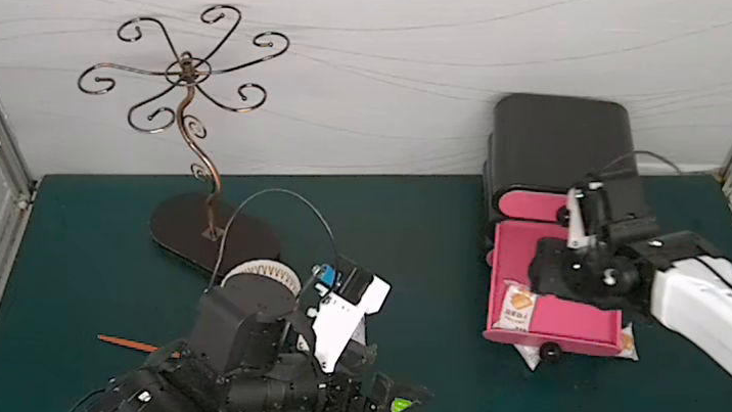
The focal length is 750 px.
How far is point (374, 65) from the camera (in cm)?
111.6
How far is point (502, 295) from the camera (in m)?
1.021
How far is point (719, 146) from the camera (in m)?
1.245
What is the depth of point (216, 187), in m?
1.046
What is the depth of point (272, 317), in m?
0.547
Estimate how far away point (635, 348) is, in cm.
102.6
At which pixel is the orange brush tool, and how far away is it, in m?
(159, 351), 0.577 m
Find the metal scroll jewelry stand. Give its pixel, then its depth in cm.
(209, 228), 114.0 cm
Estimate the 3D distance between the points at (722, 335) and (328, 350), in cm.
31.4
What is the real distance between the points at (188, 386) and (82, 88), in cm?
47.5
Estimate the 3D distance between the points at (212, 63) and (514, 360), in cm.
55.7
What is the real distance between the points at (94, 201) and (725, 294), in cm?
94.8
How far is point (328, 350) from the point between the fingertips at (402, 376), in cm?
10.7
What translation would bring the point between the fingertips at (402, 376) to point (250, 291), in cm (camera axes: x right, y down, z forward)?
-12.4, -8.9, -14.3
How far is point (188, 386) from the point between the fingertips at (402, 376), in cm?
22.3
